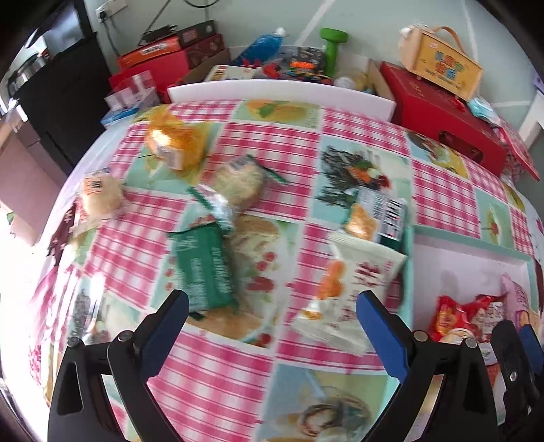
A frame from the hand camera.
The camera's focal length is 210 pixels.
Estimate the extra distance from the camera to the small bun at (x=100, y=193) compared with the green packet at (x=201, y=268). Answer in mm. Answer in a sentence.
Along the optical axis, the small bun at (x=100, y=193) is offset behind the green packet at (x=201, y=268) by 25 millimeters.
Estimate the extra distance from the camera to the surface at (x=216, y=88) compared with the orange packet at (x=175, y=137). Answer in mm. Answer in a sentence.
Along the optical axis, the surface at (x=216, y=88) is offset behind the orange packet at (x=175, y=137) by 104 millimeters.
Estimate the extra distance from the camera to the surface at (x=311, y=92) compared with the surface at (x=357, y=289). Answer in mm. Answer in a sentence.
Along the optical axis, the surface at (x=311, y=92) is offset behind the surface at (x=357, y=289) by 126 millimeters.
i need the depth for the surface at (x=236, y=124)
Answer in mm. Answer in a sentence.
Along the camera's viewing axis, the surface at (x=236, y=124) is 247 millimeters out.
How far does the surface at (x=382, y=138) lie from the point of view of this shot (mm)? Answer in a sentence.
The surface at (x=382, y=138) has a depth from the camera of 230 millimeters.
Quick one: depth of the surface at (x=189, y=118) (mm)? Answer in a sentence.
The photo places the surface at (x=189, y=118) at a depth of 259 millimeters.
